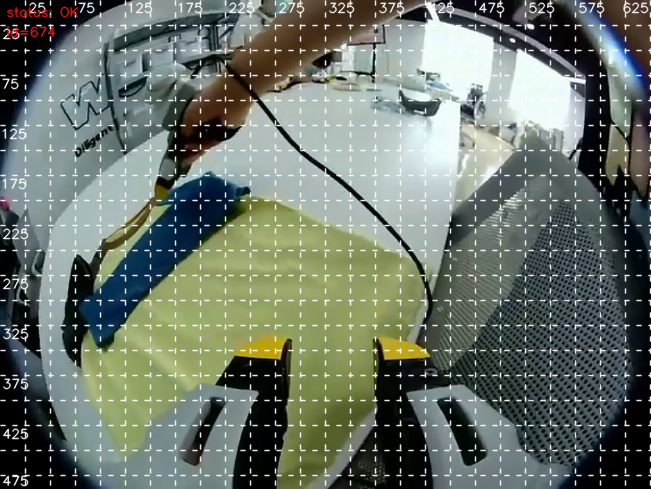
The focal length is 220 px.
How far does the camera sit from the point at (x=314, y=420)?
111 mm
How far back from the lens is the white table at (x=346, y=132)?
458 mm
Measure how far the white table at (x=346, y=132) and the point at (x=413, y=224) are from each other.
323 mm
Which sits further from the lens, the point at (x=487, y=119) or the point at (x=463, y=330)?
The point at (x=487, y=119)
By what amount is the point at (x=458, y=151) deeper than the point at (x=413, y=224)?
188 mm
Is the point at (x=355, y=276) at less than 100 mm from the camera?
No
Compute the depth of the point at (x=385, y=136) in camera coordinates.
453 mm
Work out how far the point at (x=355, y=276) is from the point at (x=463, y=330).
114 mm
